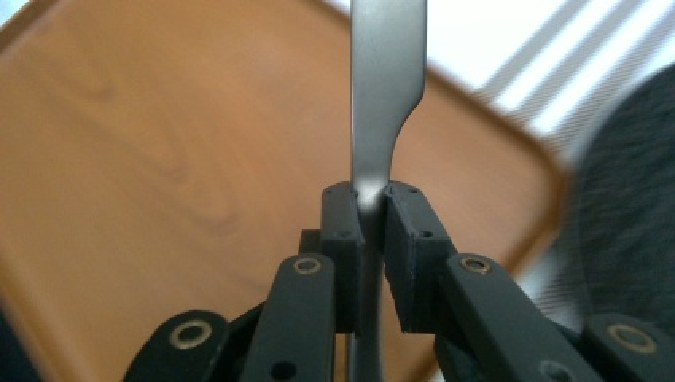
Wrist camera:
Is the knife blade at pixel x=386, y=88 out past 1 inch from the camera?
a. Yes
b. No
-> a. Yes
distance from camera to the tray at pixel x=161, y=159?
a. 8.7 inches
b. 4.5 inches
-> a. 8.7 inches
Given 4 inches, is point x=166, y=202 nearer the camera than that?
a. Yes
b. No
-> b. No
By what amount is point x=616, y=94 deeper than point x=616, y=217?
a. 0.7 inches
b. 1.1 inches
-> b. 1.1 inches
camera to point x=96, y=38 longer than camera to the plate at pixel x=629, y=198?
a. Yes
b. No
-> a. Yes
Let me check the distance from point x=153, y=175 to point x=96, y=38.
a. 39.0 inches
b. 10.1 inches
c. 19.8 inches
d. 5.1 inches
-> d. 5.1 inches
